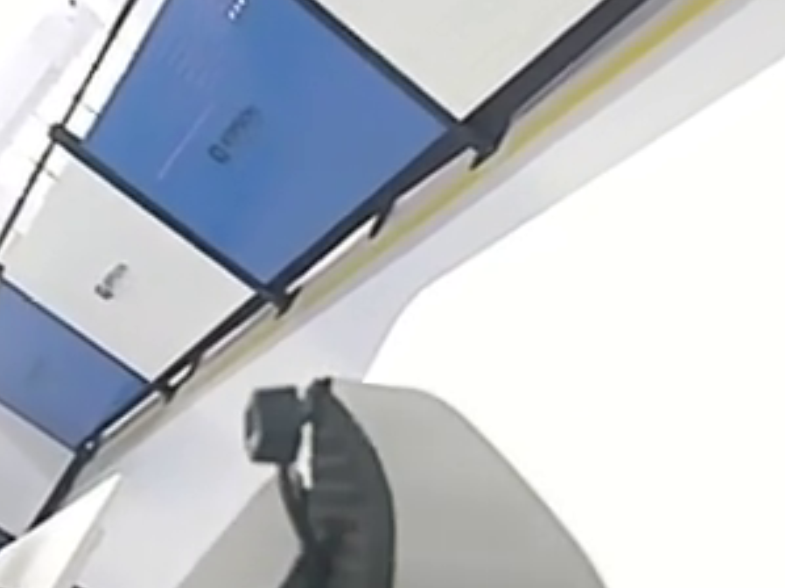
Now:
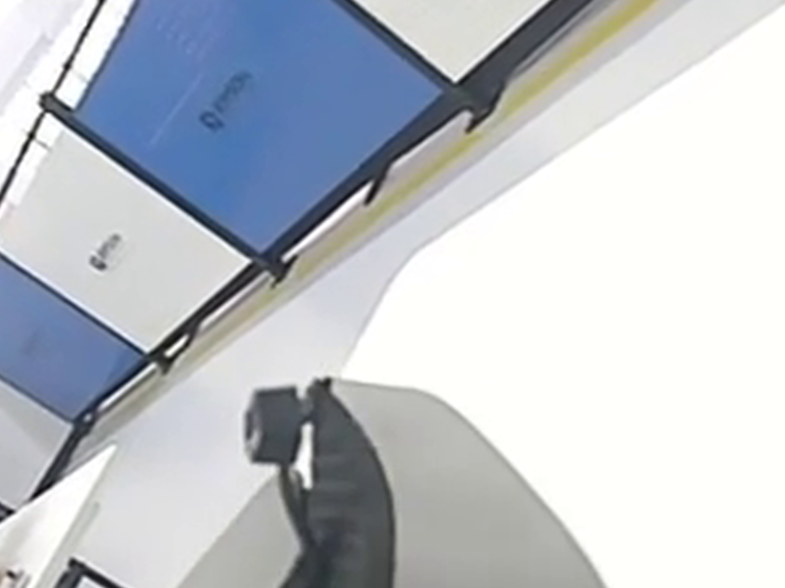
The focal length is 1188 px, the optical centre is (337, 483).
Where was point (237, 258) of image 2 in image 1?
[242, 289]
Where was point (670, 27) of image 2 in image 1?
[674, 69]
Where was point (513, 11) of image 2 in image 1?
[518, 52]
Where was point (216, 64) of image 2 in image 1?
[224, 98]
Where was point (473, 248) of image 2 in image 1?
[483, 283]
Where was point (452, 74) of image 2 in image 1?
[457, 112]
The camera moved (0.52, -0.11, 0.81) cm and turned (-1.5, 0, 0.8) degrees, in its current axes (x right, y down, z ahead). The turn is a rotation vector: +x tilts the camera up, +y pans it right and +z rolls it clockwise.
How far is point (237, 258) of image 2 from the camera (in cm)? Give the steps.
Match in image 1: (242, 289)
Lens distortion: small
Without the rotation = (242, 289) rotated by (1.5, 0, -0.8) degrees = (239, 258)
Parallax in x = 239 − 237 = 2 px, too small to triangulate
Depth by eye ≈ 449.1 cm
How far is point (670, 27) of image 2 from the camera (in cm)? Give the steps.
Match in image 1: (674, 69)
Lens distortion: small
Without the rotation = (674, 69) rotated by (1.5, 0, -0.8) degrees = (671, 29)
Parallax in y = 29 − 27 = 2 px, too small to triangulate
Depth by eye ≈ 252.0 cm
